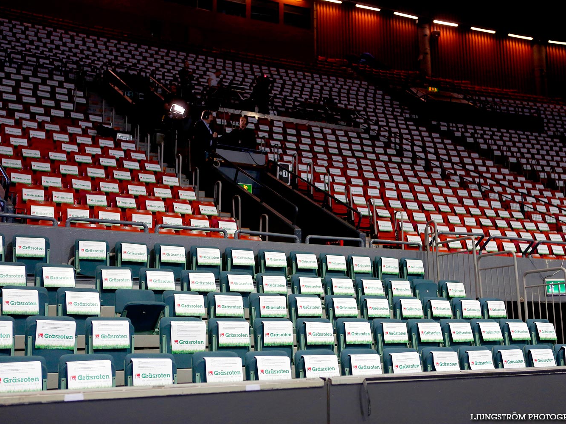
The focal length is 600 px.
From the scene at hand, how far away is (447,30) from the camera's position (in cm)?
2549

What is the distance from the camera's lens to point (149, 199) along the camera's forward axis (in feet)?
28.2

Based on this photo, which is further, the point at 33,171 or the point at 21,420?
the point at 33,171

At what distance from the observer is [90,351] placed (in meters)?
4.39

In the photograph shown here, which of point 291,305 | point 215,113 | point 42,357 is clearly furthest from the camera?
point 215,113

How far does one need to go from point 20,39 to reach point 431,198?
38.4ft

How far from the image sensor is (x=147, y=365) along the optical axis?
3.90m

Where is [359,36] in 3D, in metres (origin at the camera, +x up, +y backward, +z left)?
(7.14, -24.29, -3.11)

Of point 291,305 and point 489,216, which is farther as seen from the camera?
point 489,216

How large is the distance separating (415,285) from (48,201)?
15.9 ft

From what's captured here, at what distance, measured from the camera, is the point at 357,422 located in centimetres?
340

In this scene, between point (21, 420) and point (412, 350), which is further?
point (412, 350)

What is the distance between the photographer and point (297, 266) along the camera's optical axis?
7275 millimetres

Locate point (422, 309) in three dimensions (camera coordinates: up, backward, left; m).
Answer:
(-1.08, -6.61, -1.54)

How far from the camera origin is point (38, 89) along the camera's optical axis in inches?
495

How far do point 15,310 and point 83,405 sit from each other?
237 centimetres

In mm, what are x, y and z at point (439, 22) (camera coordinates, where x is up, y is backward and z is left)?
(8031, -25269, -6604)

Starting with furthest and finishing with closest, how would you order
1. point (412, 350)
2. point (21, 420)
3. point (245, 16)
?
point (245, 16), point (412, 350), point (21, 420)

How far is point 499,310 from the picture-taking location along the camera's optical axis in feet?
23.0

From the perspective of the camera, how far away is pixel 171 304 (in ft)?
17.6

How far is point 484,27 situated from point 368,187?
681 inches

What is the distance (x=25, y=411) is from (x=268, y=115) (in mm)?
13729

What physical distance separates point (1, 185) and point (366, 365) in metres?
5.78
